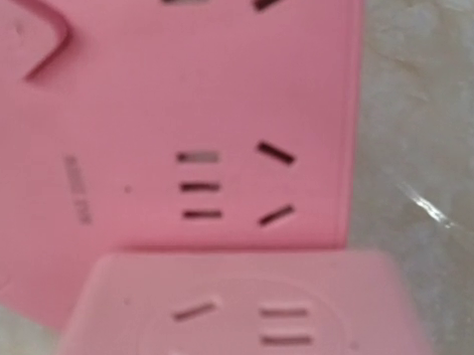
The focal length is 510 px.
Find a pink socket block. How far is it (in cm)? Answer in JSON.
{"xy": [299, 320], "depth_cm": 7.6}
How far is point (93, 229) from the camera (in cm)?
9.9
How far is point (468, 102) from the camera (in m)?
0.289
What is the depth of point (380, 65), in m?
0.311
